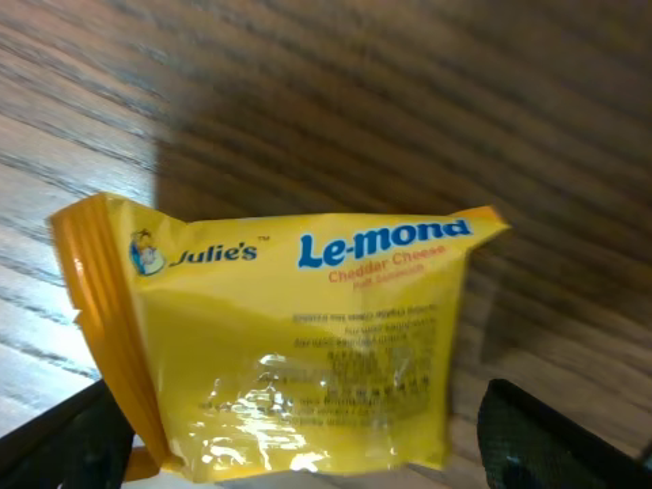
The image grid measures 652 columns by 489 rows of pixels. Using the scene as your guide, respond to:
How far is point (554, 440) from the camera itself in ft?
0.23

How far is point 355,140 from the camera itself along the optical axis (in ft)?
0.29

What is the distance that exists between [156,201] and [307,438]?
0.180 ft

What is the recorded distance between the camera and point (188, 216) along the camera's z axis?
90mm

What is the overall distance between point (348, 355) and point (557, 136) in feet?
0.20

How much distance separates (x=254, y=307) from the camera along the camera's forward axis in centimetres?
7.5

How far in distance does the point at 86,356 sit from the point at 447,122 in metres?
0.10

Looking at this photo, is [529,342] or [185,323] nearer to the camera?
[185,323]

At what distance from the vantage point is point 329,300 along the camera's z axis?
3.02 inches

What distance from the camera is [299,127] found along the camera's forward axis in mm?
86

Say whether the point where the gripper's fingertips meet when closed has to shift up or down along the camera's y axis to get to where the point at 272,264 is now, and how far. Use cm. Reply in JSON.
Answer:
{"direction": "up", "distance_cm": 3.0}

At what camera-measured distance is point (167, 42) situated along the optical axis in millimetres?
80

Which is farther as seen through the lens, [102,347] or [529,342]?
[529,342]

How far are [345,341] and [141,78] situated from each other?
0.203ft

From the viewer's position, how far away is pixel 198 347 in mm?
75

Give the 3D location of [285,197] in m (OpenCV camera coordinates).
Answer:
(-0.008, -0.010, 0.090)

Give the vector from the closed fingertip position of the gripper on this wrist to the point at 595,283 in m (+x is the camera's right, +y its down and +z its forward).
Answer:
(0.066, -0.025, 0.006)

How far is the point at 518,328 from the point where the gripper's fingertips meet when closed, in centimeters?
5.3

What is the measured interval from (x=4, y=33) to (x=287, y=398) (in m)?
0.08

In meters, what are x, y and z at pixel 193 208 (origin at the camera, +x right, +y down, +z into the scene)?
(-0.027, -0.007, 0.090)

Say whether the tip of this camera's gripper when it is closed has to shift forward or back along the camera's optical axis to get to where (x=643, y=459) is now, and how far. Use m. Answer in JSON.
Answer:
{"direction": "forward", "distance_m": 0.025}

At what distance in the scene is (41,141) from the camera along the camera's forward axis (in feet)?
0.28

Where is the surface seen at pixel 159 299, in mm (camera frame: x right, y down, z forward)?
(-28, 9, 73)

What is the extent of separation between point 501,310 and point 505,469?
1.30 inches

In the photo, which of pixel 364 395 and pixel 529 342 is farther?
pixel 529 342
